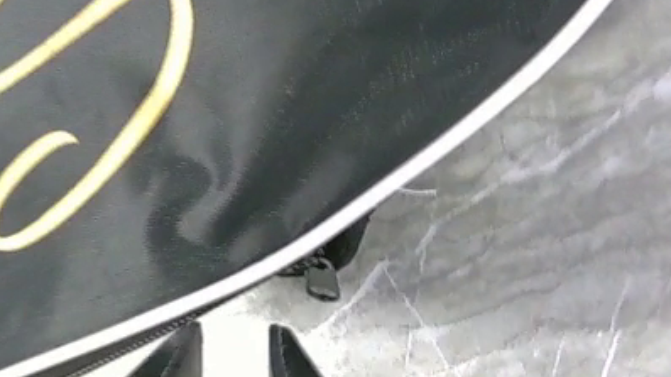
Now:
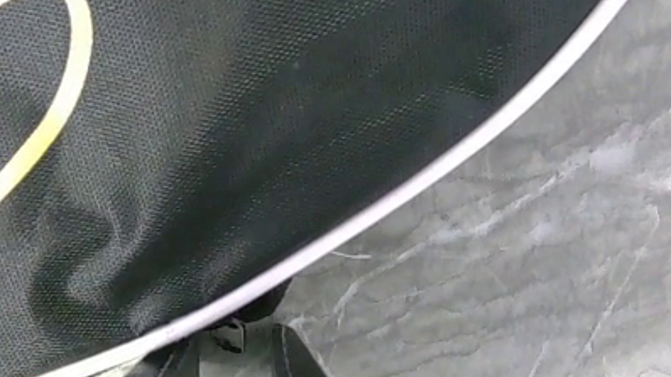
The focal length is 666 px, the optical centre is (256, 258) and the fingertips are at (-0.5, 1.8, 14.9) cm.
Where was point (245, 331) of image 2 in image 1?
[335, 273]
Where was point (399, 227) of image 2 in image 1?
[471, 169]
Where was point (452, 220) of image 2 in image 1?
[521, 160]
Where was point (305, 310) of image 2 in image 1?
[389, 253]
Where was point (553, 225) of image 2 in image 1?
[623, 158]
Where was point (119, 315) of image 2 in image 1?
[220, 252]
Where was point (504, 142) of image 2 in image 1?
[565, 81]
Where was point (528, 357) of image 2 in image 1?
[611, 292]
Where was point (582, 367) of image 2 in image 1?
[669, 301]
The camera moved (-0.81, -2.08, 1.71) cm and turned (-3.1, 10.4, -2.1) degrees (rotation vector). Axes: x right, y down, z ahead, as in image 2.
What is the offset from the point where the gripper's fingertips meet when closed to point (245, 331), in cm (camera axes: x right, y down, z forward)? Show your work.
Same point in image 1: (335, 273)
Lens distortion: small
Corrected for the turn = (335, 273) rotated by (3.1, -10.4, 2.1) degrees = (214, 238)
Disparity in y = 238 - 331 = -93 px
Pixels from centre = 238 - 258 = -20 px
Depth = (focal length × move down - pixels from centre × move ahead) / disparity = (666 × (-2.08) - (-20) × 1.71) / (-93) = (-1385.28 - (-34.2)) / (-93) = -1351.08 / (-93) = 14.5 cm
Right of the camera = (x - centre x) × depth / focal length = (245 - 256) × 14.5 / 666 = -0.2 cm
Down from the camera = (y - centre y) × depth / focal length = (331 - 258) × 14.5 / 666 = 1.6 cm
From the fingertips = (right, down, depth) - fingertips = (-0.2, 1.6, 14.5) - (-0.5, 1.8, 14.9) = (0.3, -0.2, -0.4) cm
Between the fingers? yes
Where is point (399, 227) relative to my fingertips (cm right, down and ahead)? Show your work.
Same point in image 1: (471, 169)
Lens distortion: small
Corrected for the turn = (471, 169) rotated by (3.1, -10.4, 2.1) degrees = (348, 142)
Disparity in y = 142 - 227 = -85 px
Pixels from centre = 142 - 258 = -116 px
Depth = (focal length × move down - pixels from centre × move ahead) / disparity = (666 × (-2.08) - (-116) × 1.71) / (-85) = (-1385.28 - (-198.36)) / (-85) = -1186.92 / (-85) = 14.0 cm
Right of the camera = (x - centre x) × depth / focal length = (399 - 256) × 14.0 / 666 = 3.0 cm
Down from the camera = (y - centre y) × depth / focal length = (227 - 258) × 14.0 / 666 = -0.7 cm
From the fingertips = (right, down, depth) - fingertips = (3.0, -0.7, 14.0) - (-0.5, 1.8, 14.9) = (3.5, -2.5, -0.9) cm
Between the fingers? no
